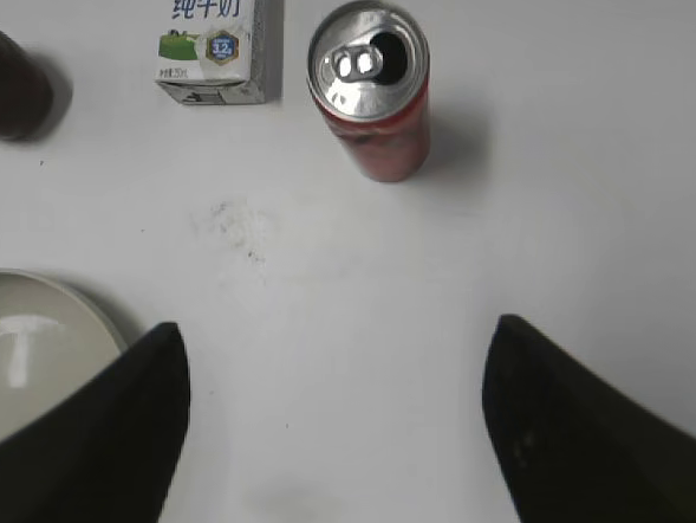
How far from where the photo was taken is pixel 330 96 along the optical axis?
10.16 inches

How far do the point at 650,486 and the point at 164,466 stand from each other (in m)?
0.08

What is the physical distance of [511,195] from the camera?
1.246 ft

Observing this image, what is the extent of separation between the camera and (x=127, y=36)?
16.72 inches

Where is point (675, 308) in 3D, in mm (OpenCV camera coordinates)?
(202, 29, 363)

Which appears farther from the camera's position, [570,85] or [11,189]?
[11,189]

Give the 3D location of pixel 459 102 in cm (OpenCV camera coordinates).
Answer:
(7.4, -10.7, 38.7)

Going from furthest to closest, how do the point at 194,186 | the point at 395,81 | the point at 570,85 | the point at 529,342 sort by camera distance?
the point at 194,186, the point at 570,85, the point at 395,81, the point at 529,342

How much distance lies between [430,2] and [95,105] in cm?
25.2

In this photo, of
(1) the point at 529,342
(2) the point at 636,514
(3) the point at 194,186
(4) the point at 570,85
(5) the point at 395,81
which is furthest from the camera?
(3) the point at 194,186

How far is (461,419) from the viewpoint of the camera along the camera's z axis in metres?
0.38

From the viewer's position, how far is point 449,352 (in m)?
0.38

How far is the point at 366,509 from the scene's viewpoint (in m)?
0.38

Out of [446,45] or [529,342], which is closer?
[529,342]

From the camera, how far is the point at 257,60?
37.8 cm

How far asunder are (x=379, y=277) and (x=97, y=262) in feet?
0.67

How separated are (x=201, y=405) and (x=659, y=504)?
37.1 cm

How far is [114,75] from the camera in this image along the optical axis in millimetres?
424

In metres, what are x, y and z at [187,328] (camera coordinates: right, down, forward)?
(-0.112, 0.047, 0.406)

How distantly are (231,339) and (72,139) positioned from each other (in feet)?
0.62

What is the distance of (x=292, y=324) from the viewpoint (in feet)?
1.30

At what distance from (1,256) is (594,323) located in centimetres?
41.6

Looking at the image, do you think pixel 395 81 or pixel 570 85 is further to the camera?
pixel 570 85
